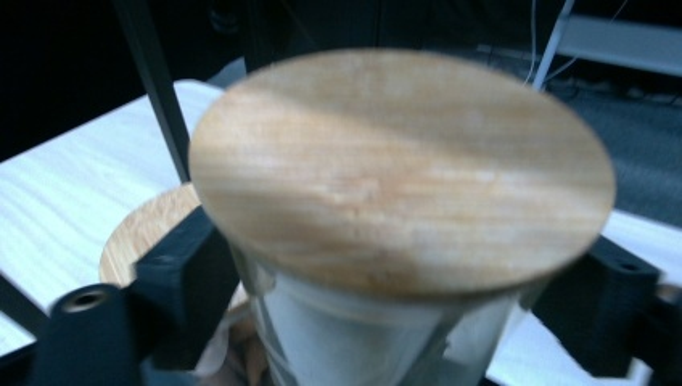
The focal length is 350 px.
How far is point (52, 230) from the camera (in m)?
0.27
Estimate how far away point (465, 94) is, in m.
0.06
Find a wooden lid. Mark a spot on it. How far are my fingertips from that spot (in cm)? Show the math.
Where the fingertips would meet: at (368, 213), depth ≈ 11.2 cm
Wooden lid: at (401, 176), depth ≈ 4.8 cm
Ahead = object depth - fingertip depth = 4.8 - 11.2 = -6.4 cm
Right of the fingertips ≈ 0.0 cm
Down from the fingertips ≈ -0.9 cm
Straight-line distance = √(ahead² + right² + down²) = √((-6.4)² + 0.0² + (-0.9)²) = 6.5 cm
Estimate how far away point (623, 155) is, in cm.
137.5
